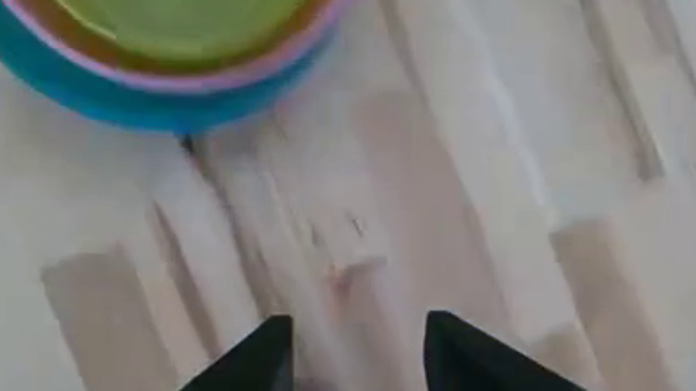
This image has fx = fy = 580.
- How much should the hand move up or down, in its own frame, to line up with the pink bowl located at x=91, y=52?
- Up: 4.7 cm.
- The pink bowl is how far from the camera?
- 21.3 cm.
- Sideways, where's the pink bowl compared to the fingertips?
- Left: 9.4 cm.
